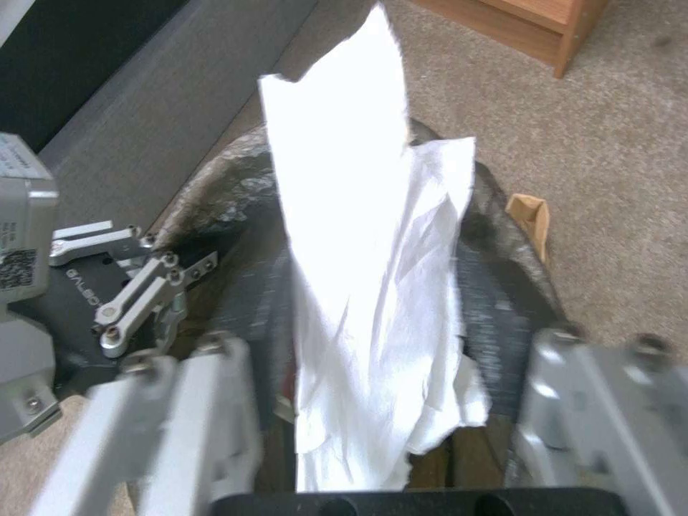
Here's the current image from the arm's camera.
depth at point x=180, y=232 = 22.4 cm
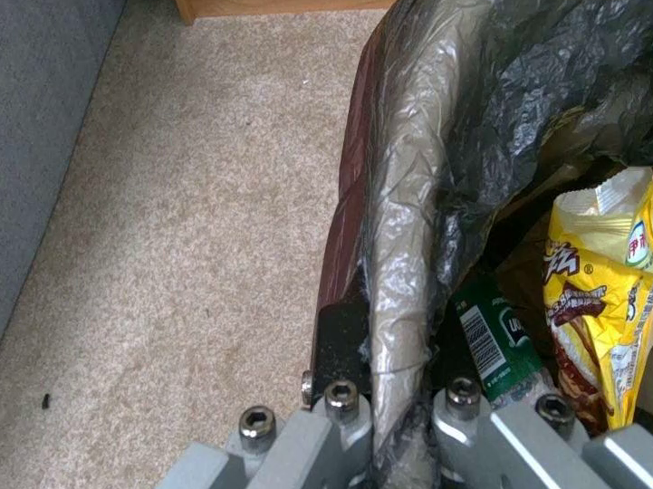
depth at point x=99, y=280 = 49.3 cm
